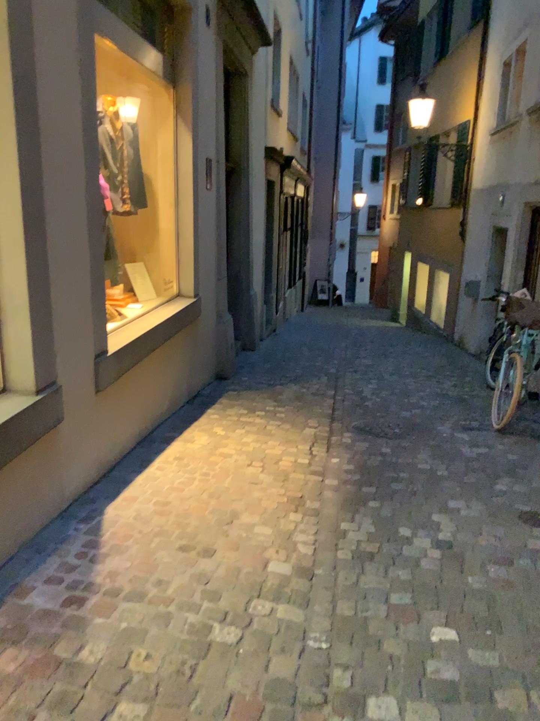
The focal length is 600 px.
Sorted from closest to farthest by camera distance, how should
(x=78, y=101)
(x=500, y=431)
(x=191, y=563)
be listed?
(x=191, y=563)
(x=78, y=101)
(x=500, y=431)

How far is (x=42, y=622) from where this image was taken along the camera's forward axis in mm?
2061

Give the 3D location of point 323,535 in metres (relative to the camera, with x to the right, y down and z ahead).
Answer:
(0.27, 0.90, 2.93)

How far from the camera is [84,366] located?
302cm

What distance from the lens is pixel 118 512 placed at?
2965 mm

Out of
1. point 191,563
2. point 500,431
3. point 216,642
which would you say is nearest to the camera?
point 216,642

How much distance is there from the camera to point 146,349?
13.5 ft

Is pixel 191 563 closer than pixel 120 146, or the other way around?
pixel 191 563

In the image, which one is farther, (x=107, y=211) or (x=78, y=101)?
(x=107, y=211)

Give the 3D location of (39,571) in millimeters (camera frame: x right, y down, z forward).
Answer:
(-914, 872, 2373)

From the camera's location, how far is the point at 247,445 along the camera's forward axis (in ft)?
14.0

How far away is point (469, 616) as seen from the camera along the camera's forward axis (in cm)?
229

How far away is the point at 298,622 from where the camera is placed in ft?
7.27

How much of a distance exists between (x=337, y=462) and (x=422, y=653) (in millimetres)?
1976

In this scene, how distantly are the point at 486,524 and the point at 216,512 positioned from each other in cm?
141

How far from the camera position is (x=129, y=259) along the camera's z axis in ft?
15.4

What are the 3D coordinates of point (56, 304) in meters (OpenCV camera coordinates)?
(-0.97, -0.22, 2.72)

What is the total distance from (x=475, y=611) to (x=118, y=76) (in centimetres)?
424

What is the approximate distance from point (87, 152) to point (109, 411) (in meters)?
1.42

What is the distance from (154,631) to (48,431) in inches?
41.3

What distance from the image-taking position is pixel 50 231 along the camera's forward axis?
2.63m

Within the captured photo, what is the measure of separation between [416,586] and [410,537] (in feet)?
1.46

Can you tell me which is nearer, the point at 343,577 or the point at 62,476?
the point at 343,577
